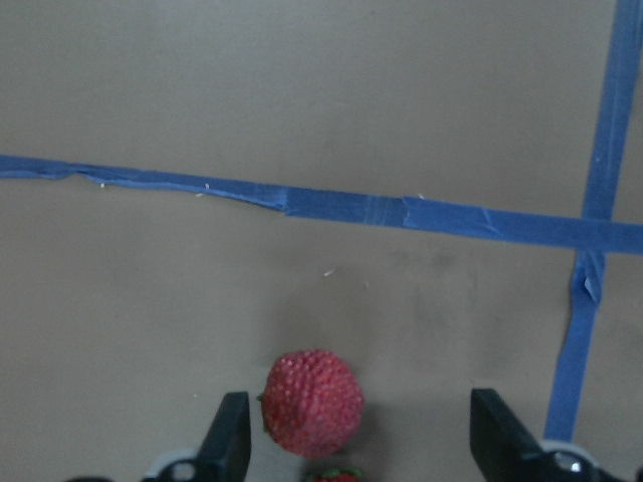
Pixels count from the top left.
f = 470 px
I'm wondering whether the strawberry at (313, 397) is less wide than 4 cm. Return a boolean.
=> True
